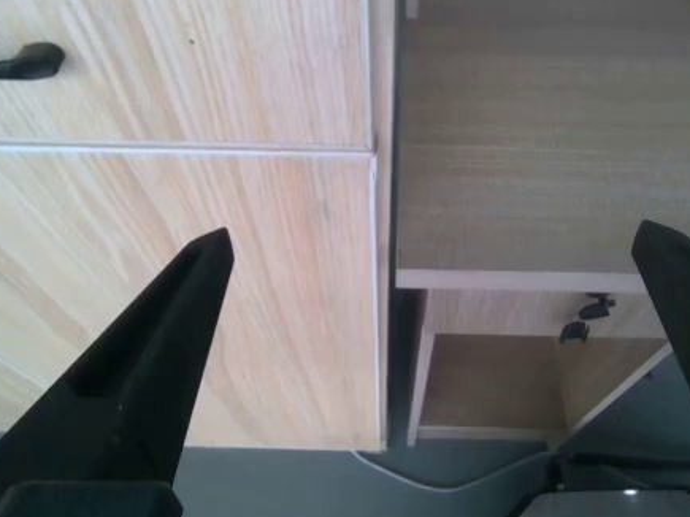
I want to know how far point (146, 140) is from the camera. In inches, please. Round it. 11 inches
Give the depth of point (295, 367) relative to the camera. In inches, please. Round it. 22 inches
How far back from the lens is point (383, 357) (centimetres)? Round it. 53 centimetres
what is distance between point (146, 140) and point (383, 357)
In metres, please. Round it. 0.32 metres
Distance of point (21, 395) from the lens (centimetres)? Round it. 70 centimetres
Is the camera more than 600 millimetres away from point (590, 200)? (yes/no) No
